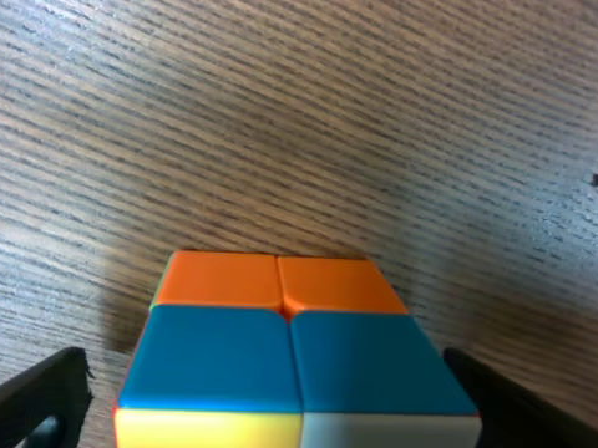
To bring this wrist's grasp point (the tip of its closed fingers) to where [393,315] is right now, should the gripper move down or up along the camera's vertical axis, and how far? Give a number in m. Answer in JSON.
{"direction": "up", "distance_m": 0.017}

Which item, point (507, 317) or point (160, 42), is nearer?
point (160, 42)

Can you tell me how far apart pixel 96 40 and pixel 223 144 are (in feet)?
0.109

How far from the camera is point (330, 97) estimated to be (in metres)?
0.088

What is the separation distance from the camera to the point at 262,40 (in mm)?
83

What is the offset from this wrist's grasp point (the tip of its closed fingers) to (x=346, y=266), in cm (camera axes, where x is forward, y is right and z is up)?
(0.1, 2.0, 2.4)

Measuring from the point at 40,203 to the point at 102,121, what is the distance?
0.025m

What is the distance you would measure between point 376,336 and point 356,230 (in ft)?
0.111

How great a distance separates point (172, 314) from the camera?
6.9 centimetres

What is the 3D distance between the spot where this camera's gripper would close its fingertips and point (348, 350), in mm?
36

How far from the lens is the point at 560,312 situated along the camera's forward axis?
114 mm

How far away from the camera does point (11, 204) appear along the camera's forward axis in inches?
3.43

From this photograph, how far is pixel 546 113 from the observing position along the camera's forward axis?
0.314 feet

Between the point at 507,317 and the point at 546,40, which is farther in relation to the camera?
the point at 507,317

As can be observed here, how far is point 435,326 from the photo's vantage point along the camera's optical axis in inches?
4.37

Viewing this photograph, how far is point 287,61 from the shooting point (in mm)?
85

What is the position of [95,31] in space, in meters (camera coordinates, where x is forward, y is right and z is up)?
(0.078, -0.041, 0.039)

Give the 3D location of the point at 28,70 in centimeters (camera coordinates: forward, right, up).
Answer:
(7.9, -5.6, 3.2)

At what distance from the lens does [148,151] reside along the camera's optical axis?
3.44 inches

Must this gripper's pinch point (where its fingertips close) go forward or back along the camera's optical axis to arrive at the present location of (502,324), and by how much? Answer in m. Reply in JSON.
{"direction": "forward", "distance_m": 0.019}

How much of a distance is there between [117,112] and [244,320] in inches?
2.06

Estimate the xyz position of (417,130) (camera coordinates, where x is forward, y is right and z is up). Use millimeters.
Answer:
(94, 27, 21)

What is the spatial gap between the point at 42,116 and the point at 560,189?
0.394 ft

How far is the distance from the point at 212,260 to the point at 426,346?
0.048 metres
